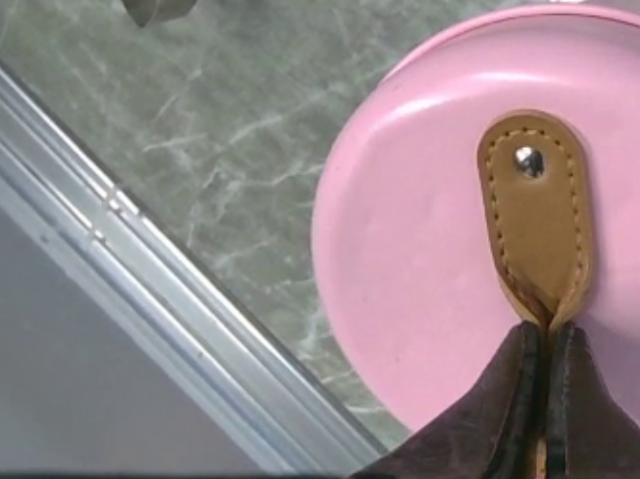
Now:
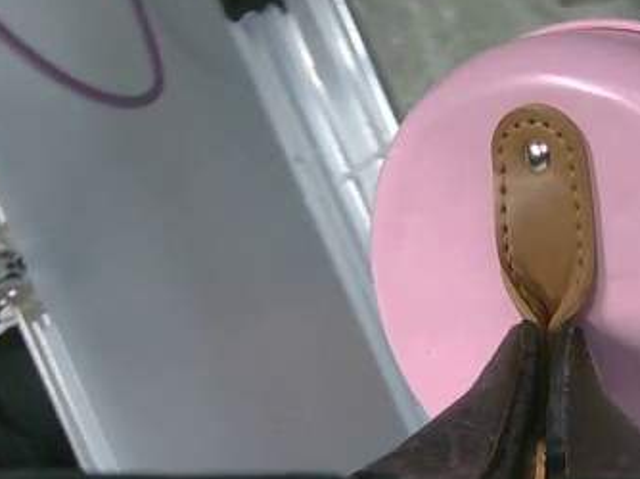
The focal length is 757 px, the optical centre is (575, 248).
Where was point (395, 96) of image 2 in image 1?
[95, 153]
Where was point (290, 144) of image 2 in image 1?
[35, 230]
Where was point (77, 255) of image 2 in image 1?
out of view
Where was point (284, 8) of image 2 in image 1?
out of view
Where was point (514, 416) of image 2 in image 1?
on the gripper
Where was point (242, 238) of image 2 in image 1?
[35, 330]
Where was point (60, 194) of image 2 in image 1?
out of view
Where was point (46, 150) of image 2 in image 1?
out of view
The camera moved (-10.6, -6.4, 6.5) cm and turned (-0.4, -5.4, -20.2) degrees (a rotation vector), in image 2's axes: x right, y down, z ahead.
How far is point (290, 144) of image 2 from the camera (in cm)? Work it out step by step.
Match in image 1: (35, 230)
Lens distortion: too large to triangulate
Estimated depth: about 43.7 cm
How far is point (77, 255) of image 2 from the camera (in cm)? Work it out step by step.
Match in image 1: out of view, so can't triangulate
Estimated depth: about 62.6 cm
